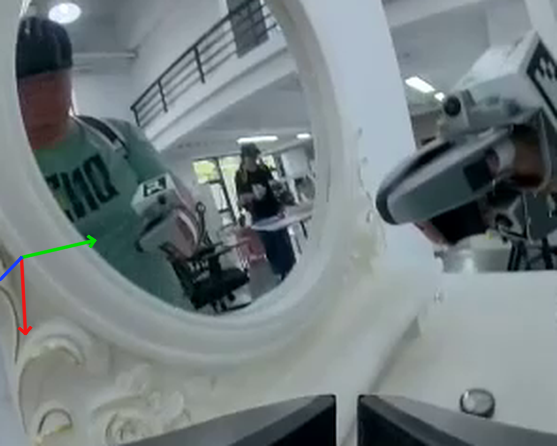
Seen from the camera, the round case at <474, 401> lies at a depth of 0.256m.
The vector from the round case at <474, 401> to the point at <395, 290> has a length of 0.260m.
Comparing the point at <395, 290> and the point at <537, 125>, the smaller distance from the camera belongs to the point at <537, 125>.
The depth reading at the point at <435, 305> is 0.486m.
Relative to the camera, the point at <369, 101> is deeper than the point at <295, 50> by 0.167m.
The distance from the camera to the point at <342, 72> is 0.545m.
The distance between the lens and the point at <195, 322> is 0.288m.
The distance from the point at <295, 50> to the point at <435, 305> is 0.553m.
